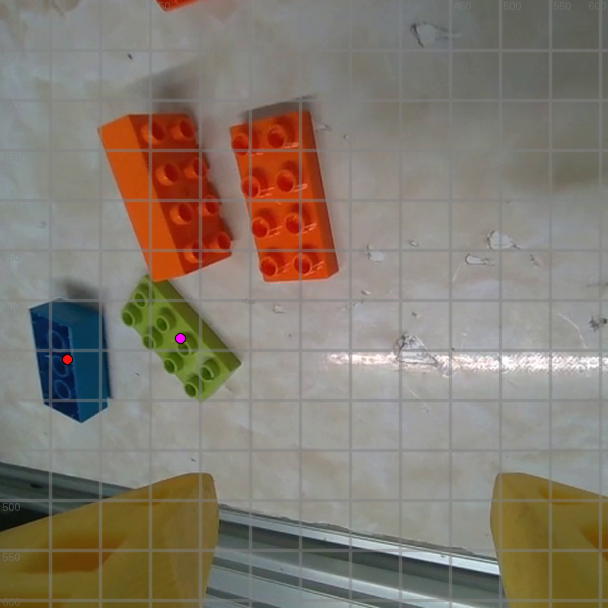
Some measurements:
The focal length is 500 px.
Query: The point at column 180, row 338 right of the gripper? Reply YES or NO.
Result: NO
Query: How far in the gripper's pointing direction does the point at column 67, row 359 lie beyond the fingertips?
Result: 167 mm
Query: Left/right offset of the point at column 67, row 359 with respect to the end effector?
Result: left: 157 mm
